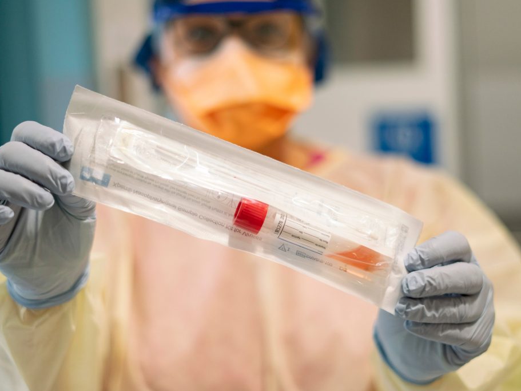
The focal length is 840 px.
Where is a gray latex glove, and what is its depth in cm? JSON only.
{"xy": [32, 217], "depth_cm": 58.8}
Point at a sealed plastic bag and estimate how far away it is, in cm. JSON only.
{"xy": [237, 196], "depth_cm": 56.2}
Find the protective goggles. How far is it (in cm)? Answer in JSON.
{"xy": [242, 26], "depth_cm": 82.5}
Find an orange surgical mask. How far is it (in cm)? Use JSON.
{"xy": [239, 93], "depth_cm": 79.3}
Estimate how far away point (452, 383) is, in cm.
65.6
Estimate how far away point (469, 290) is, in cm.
57.9
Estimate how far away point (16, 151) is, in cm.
55.4
